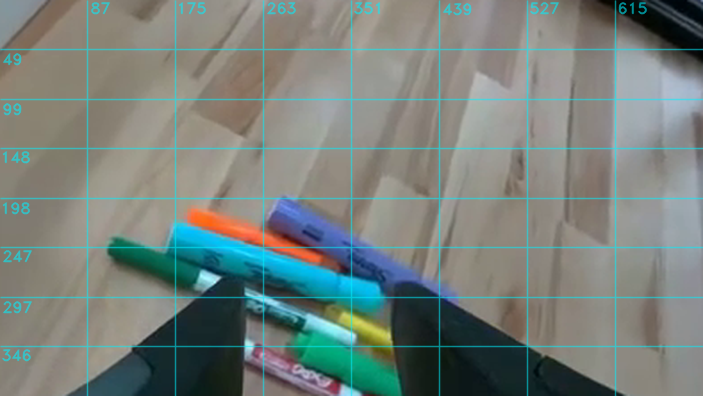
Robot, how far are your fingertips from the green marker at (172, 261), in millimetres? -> 194 millimeters
